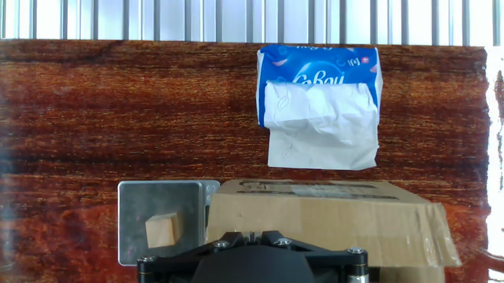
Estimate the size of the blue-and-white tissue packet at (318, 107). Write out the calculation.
Real span ≈ 13.9 cm
Edges: (257, 105), (378, 109)
Span in pixels = √((378 - 257)² + (109 - 105)²) = 121 px
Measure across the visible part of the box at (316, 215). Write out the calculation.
Real span ≈ 20.9 cm
Edges: (217, 192), (455, 249)
Span in pixels = √((455 - 217)² + (249 - 192)²) = 245 px
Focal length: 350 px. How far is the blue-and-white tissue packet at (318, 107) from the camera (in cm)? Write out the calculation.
Distance = focal length · real span / span in pixels = 350 · 13.9 / 121 = 40.2 cm
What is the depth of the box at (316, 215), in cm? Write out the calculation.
Distance = focal length · real span / span in pixels = 350 · 20.9 / 245 = 29.9 cm
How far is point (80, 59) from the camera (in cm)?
46.6
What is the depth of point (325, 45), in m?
0.467
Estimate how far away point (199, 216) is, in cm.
45.1
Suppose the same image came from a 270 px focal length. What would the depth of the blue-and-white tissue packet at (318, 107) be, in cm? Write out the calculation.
Distance = focal length · real span / span in pixels = 270 · 13.9 / 121 = 31.0 cm
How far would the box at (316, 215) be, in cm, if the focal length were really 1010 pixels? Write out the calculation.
Distance = focal length · real span / span in pixels = 1010 · 20.9 / 245 = 86.2 cm
